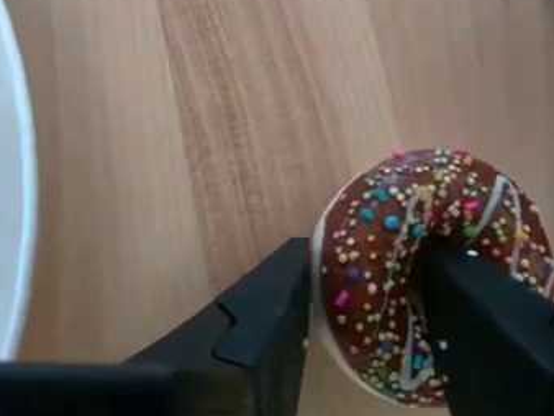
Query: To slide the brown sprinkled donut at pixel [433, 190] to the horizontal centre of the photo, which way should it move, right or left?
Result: left
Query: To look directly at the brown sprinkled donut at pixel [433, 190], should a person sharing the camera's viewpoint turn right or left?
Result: right
